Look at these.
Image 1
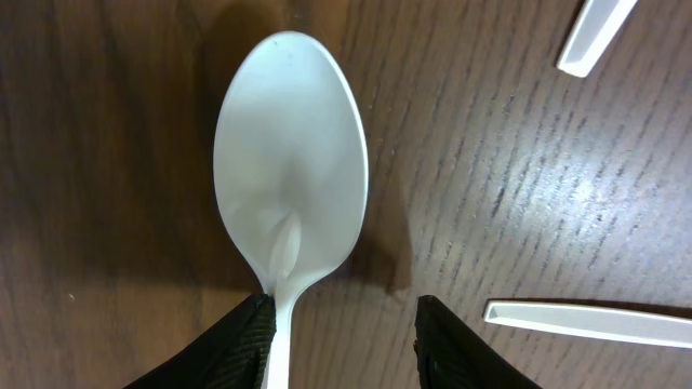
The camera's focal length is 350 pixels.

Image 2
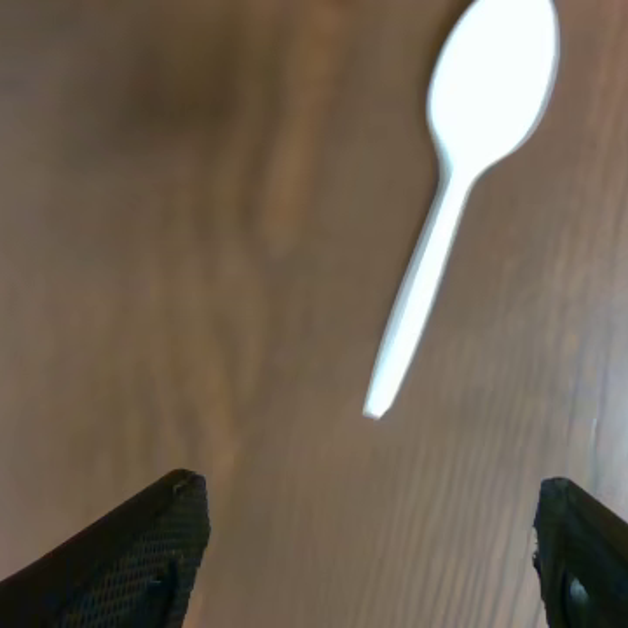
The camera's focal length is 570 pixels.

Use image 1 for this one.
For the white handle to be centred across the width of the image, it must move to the left.
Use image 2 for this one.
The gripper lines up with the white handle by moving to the right.
